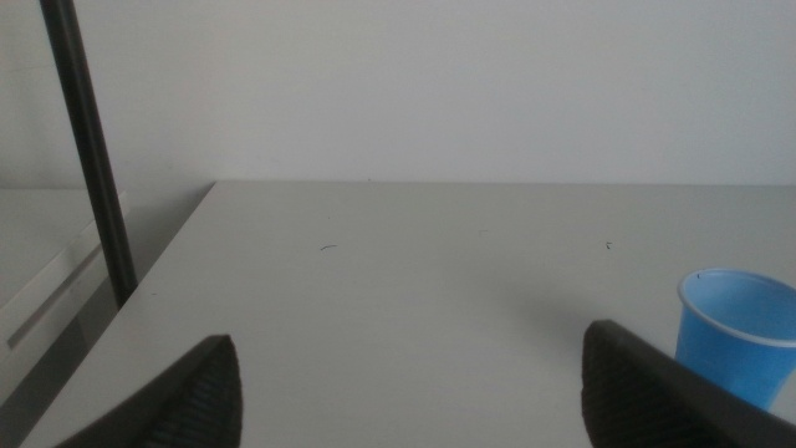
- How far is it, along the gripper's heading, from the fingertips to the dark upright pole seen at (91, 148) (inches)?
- 11.7 inches
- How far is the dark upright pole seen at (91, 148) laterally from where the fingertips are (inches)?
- Left 8.7 inches
